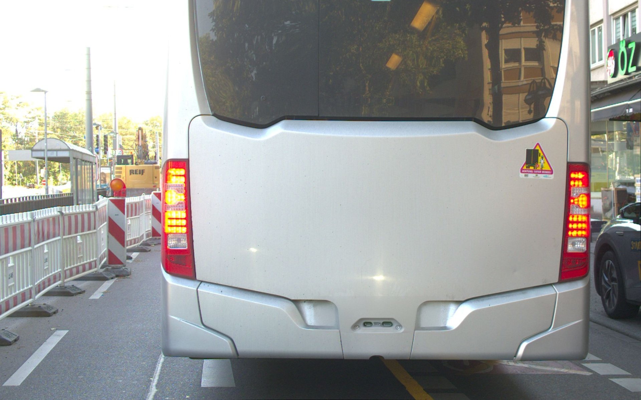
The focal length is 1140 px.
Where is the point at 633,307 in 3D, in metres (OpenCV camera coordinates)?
(3.22, 1.13, 11.66)

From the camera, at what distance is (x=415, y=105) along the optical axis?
6.49m

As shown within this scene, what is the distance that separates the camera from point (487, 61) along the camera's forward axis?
6467 millimetres

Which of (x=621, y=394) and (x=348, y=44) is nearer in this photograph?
(x=348, y=44)

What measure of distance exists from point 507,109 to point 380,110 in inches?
28.4

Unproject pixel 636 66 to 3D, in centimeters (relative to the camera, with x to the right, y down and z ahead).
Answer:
(726, -295, 2614)

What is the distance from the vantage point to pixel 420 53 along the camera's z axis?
21.2 feet

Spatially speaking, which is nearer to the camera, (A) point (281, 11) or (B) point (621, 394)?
(A) point (281, 11)

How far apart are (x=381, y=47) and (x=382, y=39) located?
0.15ft

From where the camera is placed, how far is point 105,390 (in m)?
8.08

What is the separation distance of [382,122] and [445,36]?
1.99 feet

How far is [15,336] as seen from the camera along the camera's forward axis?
1030cm

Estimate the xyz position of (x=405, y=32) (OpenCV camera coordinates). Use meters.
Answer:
(0.49, -0.91, 6.43)

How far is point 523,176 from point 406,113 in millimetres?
756

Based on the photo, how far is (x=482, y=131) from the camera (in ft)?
21.5

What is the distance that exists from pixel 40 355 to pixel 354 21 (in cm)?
463

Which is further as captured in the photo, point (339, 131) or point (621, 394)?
point (621, 394)

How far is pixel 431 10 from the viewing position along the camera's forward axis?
6.49 meters

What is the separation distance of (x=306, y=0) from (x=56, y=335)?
5.60 m

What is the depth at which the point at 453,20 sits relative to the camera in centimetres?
648

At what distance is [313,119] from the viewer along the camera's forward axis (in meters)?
6.46
